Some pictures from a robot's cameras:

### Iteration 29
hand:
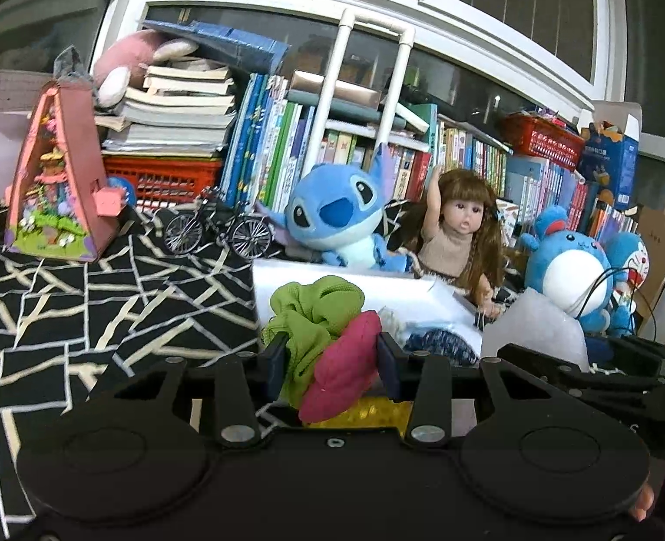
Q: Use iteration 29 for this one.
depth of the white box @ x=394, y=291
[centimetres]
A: 48.8

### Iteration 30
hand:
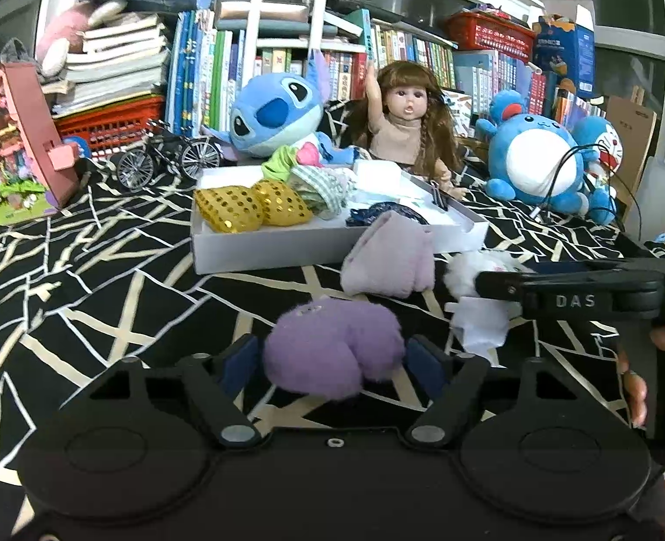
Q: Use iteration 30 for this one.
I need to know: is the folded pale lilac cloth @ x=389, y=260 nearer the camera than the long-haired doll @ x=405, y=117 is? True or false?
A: True
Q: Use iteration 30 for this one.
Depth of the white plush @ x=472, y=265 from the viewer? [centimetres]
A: 23.0
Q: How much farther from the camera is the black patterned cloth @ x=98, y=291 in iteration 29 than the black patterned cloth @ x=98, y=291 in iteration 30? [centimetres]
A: 9.3
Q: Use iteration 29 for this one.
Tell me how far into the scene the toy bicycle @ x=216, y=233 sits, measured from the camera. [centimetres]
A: 49.1
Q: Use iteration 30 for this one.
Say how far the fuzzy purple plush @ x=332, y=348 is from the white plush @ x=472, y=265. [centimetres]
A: 15.1
